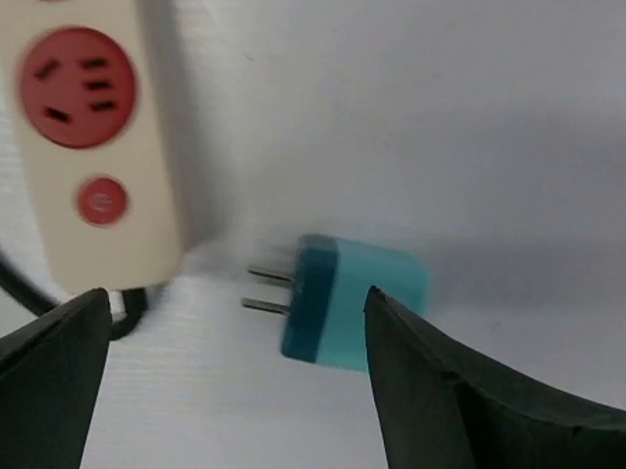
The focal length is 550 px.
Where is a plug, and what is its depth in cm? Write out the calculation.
Position in the image: (355, 304)
Edges: (321, 364), (348, 241)
Size in pixels = sqrt((348 - 321)**2 + (364 - 241)**2) = 126 px
Real size ~ 4.4 cm
Depth = focal length * real size / size in pixels = 550 * 4.4 / 126 = 19.2 cm
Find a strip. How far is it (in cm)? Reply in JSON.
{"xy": [83, 88], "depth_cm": 16.9}
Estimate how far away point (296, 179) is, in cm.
20.3
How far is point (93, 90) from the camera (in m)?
0.17
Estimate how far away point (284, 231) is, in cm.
20.9
